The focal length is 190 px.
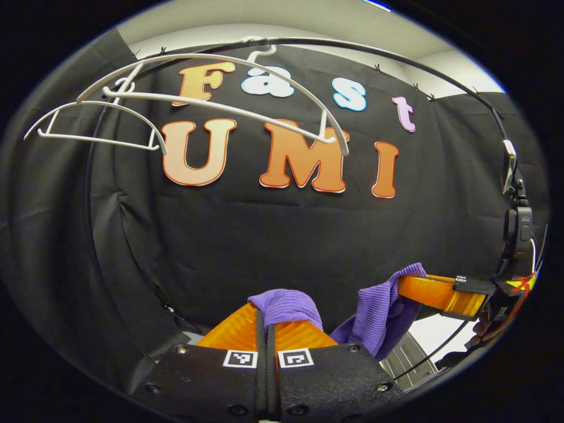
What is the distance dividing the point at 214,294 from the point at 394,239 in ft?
2.900

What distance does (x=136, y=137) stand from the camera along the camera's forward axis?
598mm

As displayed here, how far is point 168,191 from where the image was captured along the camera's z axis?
0.672 meters

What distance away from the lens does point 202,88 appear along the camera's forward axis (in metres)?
0.591

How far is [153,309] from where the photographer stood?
62.1 cm

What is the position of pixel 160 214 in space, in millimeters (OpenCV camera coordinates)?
(-520, 11, 684)

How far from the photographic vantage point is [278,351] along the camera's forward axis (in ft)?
0.226

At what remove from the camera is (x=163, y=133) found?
61.9cm

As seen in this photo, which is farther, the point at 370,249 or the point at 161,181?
the point at 370,249

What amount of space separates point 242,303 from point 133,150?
954mm

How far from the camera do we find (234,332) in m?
0.086

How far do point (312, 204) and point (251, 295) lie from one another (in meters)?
0.531

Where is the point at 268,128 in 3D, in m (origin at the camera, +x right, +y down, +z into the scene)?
(-0.046, -0.366, 0.668)

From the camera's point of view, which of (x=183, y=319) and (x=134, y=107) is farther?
(x=183, y=319)

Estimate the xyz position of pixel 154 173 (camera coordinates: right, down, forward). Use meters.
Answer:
(-0.545, -0.190, 0.658)

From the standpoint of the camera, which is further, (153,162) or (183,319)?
(183,319)

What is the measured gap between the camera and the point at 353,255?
78.0cm

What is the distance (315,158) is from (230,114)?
0.395 m

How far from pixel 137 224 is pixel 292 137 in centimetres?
79.8

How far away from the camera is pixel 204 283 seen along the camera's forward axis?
740 millimetres

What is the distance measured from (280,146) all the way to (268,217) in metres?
0.316
